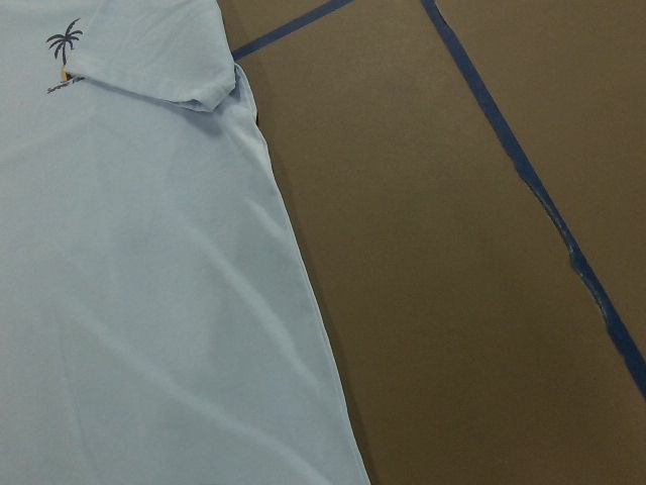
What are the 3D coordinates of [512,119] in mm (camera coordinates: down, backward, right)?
(-81, -311, 125)

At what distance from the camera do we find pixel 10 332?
0.360 meters

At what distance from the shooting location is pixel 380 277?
30.6 centimetres

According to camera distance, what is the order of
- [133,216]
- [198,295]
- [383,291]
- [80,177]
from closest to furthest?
[383,291], [198,295], [133,216], [80,177]

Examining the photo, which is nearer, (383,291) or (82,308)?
(383,291)

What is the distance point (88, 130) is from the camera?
395 mm

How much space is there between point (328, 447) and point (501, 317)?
13.1 cm

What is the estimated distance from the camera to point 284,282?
0.320 metres

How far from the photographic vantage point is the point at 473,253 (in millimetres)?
295

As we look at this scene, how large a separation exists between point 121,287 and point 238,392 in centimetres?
12.1

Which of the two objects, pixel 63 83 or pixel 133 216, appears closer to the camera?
pixel 133 216

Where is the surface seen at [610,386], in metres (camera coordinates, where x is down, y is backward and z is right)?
(0.081, -0.259, 0.159)

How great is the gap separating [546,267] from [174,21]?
1.175 ft

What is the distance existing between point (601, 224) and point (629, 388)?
9.4cm

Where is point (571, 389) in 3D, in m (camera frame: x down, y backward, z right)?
(0.084, -0.263, 0.140)

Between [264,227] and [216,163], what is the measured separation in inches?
2.70

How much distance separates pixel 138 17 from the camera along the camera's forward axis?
16.44 inches

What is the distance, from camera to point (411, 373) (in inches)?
11.25

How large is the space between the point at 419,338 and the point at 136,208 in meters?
0.233

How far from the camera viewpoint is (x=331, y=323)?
12.02 inches

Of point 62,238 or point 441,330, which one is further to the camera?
point 62,238

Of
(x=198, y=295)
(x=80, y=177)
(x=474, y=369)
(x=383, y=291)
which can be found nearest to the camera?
(x=474, y=369)

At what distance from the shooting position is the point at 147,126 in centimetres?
38.2
